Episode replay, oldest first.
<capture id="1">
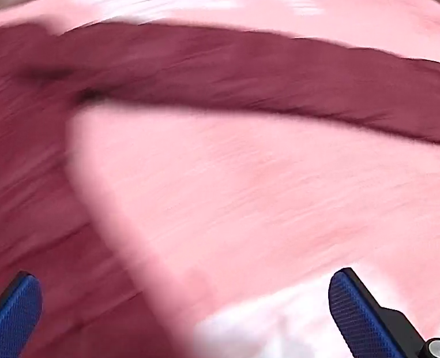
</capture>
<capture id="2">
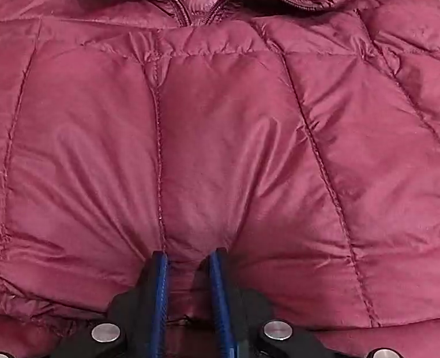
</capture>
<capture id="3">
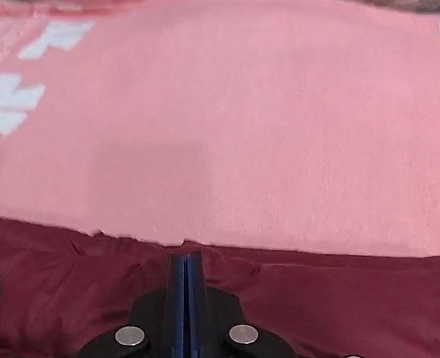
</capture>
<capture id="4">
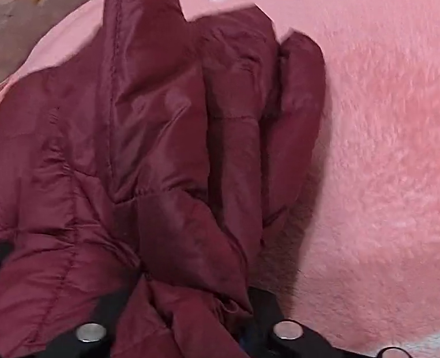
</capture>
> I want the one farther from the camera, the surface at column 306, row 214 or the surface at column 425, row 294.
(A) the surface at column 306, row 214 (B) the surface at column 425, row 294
(A)
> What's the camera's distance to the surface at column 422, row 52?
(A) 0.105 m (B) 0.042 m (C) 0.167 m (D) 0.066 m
(C)
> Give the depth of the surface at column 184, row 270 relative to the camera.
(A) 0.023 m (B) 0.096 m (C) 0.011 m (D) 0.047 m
(B)
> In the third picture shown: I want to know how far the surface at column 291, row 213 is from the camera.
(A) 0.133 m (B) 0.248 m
(B)
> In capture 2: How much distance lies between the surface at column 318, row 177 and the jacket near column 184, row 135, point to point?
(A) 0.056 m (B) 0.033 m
(A)
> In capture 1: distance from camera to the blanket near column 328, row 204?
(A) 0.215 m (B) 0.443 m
(A)
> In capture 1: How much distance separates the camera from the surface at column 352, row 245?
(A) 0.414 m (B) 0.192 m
(B)
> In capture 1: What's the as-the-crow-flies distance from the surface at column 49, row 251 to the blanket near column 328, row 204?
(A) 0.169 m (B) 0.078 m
(A)
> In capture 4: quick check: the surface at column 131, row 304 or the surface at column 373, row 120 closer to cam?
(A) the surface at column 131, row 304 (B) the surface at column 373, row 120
(A)
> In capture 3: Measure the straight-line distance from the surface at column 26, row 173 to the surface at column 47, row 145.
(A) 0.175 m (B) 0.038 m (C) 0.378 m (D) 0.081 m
(B)
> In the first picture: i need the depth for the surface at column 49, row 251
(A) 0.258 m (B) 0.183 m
(B)
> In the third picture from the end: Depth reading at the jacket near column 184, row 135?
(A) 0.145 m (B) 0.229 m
(A)
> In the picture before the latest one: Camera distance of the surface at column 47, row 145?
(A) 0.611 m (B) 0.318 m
(B)
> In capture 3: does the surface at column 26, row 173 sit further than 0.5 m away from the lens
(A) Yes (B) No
(B)
